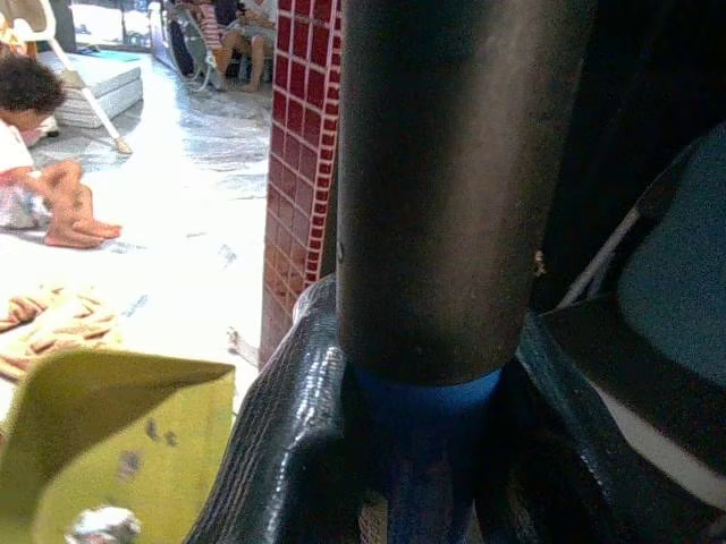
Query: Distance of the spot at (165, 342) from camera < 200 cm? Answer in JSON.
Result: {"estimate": true}
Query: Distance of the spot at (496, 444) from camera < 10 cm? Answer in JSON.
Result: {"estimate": true}
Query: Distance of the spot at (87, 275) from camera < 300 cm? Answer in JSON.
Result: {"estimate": true}
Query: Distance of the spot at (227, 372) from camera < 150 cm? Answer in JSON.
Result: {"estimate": true}
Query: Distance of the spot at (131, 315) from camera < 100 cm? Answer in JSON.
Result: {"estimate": false}
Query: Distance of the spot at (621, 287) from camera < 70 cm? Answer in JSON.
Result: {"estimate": false}
